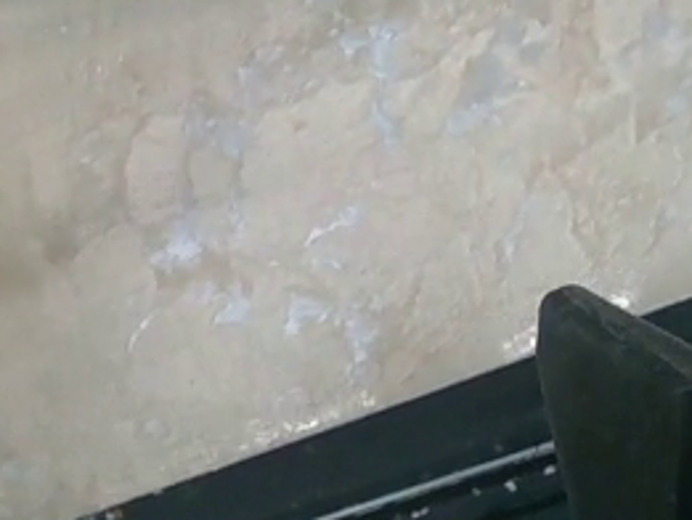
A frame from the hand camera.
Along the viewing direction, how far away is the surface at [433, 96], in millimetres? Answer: approx. 359 millimetres
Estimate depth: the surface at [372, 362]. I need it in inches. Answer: approx. 15 inches
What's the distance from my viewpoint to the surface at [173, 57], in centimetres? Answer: approx. 37 centimetres
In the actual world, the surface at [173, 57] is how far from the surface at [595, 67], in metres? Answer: approx. 0.14 metres
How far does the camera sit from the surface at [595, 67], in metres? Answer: approx. 0.35 metres
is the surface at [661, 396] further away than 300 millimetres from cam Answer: no
